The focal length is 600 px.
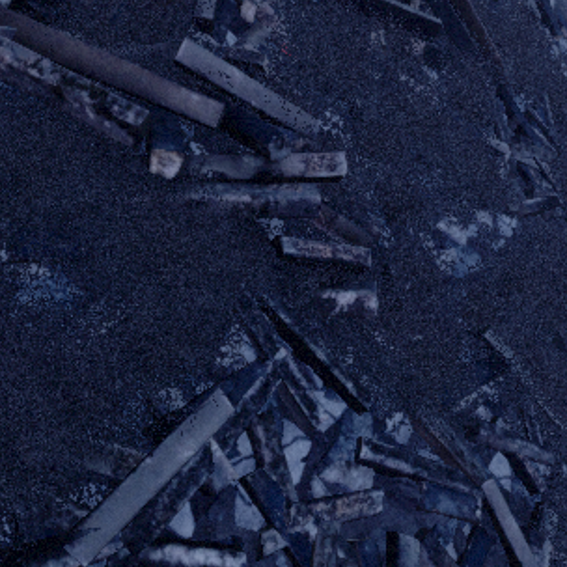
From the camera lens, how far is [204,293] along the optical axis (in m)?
4.43

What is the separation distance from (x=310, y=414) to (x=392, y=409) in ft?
2.95

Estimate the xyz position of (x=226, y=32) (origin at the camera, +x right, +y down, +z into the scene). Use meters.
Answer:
(-0.55, -2.50, 6.06)

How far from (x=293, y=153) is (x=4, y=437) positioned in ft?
10.4

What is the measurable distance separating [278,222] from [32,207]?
2154 millimetres

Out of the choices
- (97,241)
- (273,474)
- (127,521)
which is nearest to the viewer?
(127,521)

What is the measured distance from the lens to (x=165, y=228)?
4438mm

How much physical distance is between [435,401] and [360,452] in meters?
1.02

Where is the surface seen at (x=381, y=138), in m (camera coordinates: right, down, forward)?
(1.04, -1.51, 6.26)

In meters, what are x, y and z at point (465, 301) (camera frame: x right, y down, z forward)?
(1.95, 0.20, 6.27)

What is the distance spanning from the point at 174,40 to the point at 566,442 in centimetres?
550

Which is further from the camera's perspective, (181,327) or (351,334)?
(351,334)

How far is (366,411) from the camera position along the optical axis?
5.00m

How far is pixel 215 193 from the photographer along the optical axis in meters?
4.82

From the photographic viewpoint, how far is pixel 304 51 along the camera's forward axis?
6.26 metres

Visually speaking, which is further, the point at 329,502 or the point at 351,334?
the point at 351,334

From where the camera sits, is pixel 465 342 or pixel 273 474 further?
pixel 465 342

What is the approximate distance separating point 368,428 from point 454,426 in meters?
0.96

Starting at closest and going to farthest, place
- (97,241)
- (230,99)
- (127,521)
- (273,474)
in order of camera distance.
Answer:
(127,521)
(97,241)
(273,474)
(230,99)

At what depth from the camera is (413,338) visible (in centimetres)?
536

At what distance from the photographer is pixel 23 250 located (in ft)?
13.6

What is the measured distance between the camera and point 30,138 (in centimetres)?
438

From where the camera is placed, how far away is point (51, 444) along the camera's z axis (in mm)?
3583
